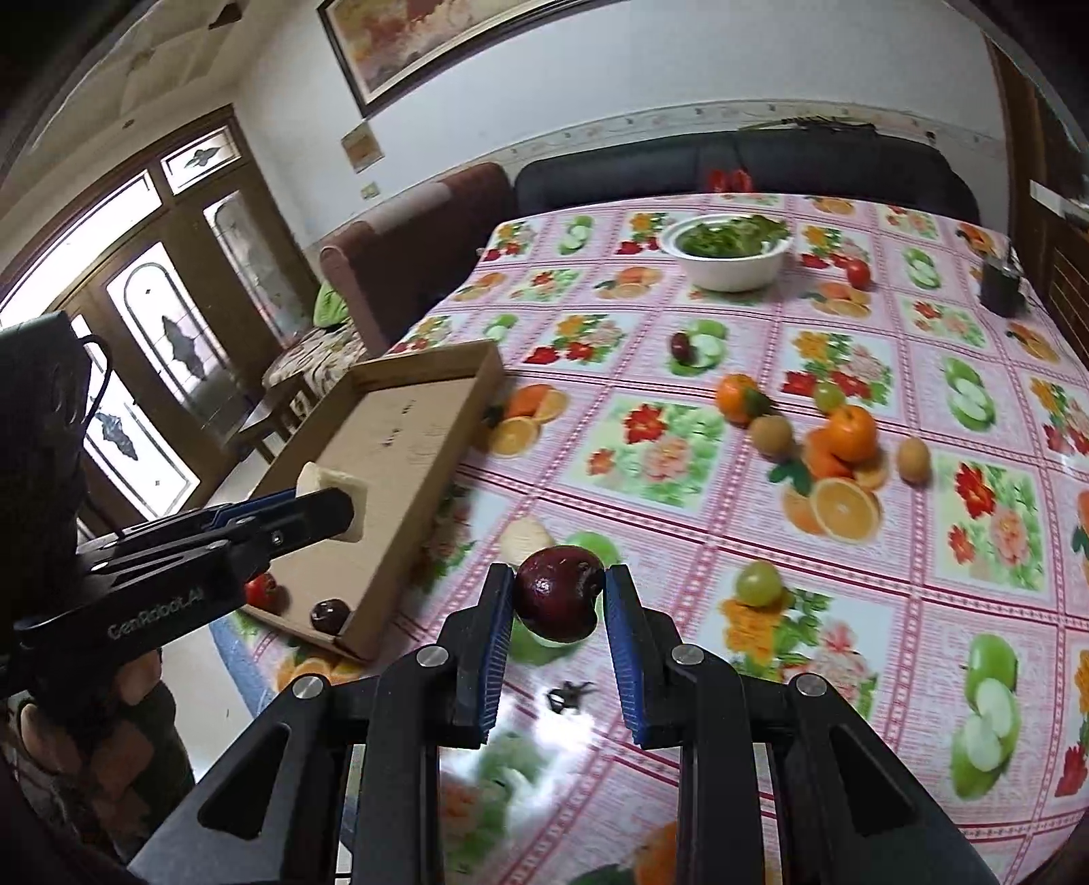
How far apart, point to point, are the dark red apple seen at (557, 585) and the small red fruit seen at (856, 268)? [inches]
around 18.0 inches

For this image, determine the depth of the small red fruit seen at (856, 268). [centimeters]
around 32.5 centimeters

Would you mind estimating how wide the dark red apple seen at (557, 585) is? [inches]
around 0.9 inches

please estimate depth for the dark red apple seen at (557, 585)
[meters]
around 0.116 meters

